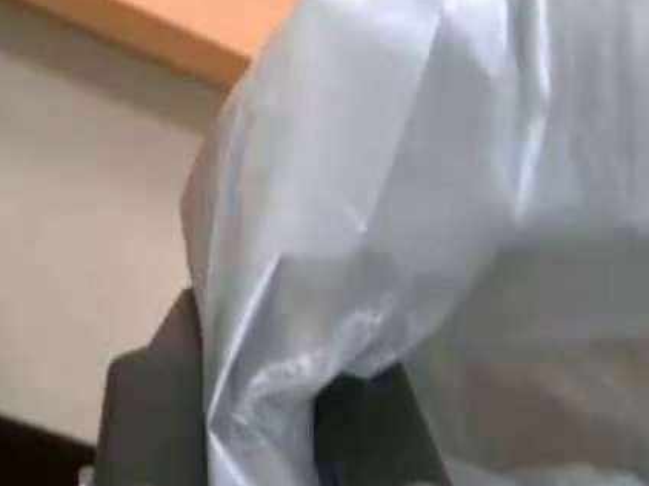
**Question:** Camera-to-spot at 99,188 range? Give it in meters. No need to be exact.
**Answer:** 0.31 m

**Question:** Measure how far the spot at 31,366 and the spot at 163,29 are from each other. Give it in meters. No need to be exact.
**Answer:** 0.13 m

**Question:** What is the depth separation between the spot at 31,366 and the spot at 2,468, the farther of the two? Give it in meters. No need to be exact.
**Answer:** 0.29 m

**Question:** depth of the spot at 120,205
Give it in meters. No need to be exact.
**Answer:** 0.31 m

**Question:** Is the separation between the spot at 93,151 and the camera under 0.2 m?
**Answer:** no

